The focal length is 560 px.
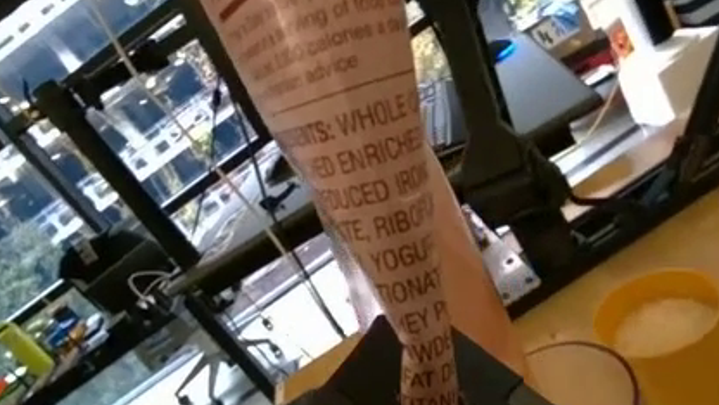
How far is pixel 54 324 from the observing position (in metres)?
2.147

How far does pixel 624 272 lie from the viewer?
1.845 ft

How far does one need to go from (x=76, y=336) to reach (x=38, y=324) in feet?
1.010

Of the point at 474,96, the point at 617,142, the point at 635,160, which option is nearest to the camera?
the point at 474,96

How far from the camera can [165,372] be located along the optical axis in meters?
3.123

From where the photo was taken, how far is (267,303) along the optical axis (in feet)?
9.927

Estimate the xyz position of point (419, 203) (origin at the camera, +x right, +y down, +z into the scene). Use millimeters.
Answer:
(8, 0, 79)

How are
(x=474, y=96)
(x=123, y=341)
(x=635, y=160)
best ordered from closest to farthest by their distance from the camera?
(x=474, y=96), (x=635, y=160), (x=123, y=341)

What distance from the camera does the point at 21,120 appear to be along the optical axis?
2753 millimetres

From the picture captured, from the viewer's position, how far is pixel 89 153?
3.140 ft

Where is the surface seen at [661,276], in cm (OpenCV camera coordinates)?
(20.4, 5.0, 37.7)

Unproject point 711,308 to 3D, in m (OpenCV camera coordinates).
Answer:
(0.215, 0.065, 0.340)

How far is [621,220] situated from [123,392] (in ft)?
10.486

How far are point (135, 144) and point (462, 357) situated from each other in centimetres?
311.1

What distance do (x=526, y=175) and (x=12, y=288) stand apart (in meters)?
3.159

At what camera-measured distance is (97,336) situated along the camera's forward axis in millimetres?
1800

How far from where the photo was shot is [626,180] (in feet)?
2.224

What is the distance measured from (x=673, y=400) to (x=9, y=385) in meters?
2.248

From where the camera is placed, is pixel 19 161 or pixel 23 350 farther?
pixel 19 161

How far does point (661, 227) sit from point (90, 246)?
2.266 m

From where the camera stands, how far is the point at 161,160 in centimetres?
296.4

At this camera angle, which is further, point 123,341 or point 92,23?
point 92,23

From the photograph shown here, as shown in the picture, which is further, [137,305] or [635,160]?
[137,305]
